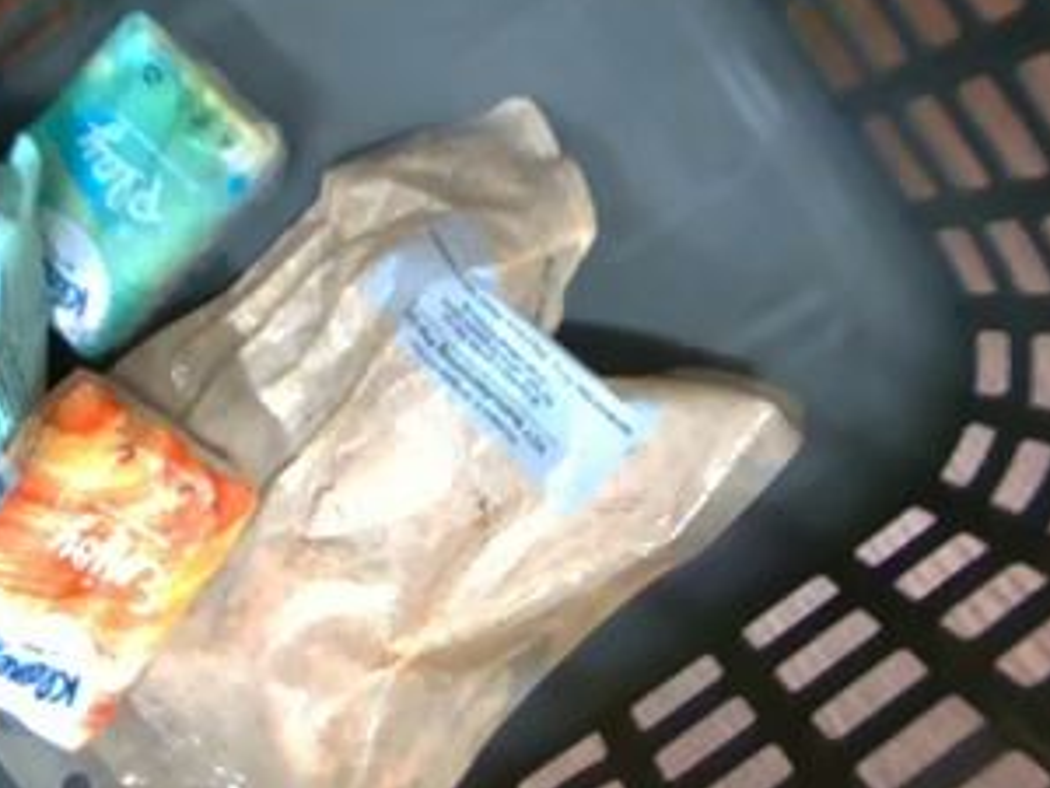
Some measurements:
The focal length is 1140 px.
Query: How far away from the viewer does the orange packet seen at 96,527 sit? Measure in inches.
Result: Roughly 10.1 inches from the viewpoint.
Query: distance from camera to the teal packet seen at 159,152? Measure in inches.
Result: Approximately 10.7 inches.
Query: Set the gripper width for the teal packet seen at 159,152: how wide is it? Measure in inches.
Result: Looks like 2.4 inches.
